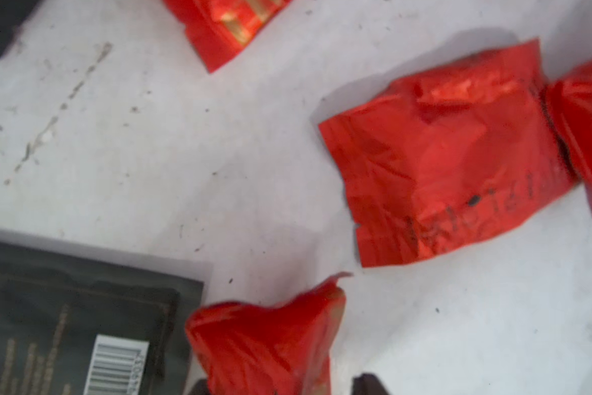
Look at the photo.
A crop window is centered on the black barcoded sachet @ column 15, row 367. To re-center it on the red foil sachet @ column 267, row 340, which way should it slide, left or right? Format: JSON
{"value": "right"}

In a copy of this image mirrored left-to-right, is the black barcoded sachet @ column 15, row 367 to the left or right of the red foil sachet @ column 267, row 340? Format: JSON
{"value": "right"}

